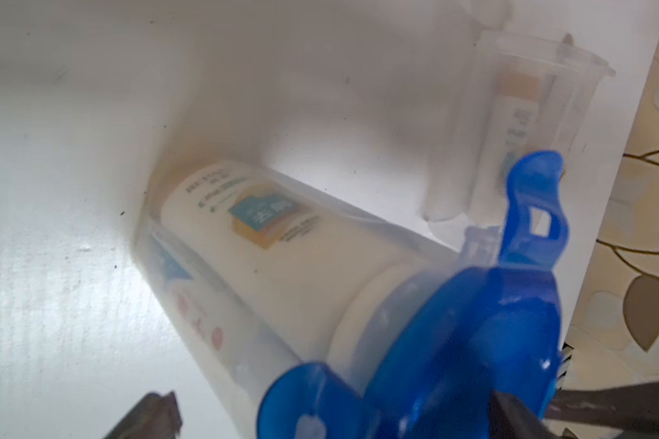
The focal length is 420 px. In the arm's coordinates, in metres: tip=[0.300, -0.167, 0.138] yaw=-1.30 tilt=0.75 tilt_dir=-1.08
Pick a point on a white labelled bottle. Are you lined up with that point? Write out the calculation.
White labelled bottle: at (249, 218)
Where the gripper would land if lowered straight down: (328, 412)
Error right in the image ≈ 0.019 m (as if seen from straight overhead; perspective puts the point's pixel left of the landing spot)
Error up in the image ≈ 0.021 m
Image right, in the arm's axes = (cos(yaw), sin(yaw)) = (cos(-1.30), sin(-1.30)) = (0.267, -0.964)
Image up, in the arm's axes = (-sin(yaw), cos(yaw)) = (0.964, 0.267)
Move = error right × image right + error up × image up = 0.019 × (0.267, -0.964) + 0.021 × (0.964, 0.267) = (0.025, -0.013) m
Target = tip + move = (0.300, -0.167) + (0.025, -0.013) = (0.325, -0.180) m
Length of the move = √(0.025² + (-0.013)²) = 0.028 m
Lined up (within 0.02 m)? 0.028 ≥ 0.02, so no
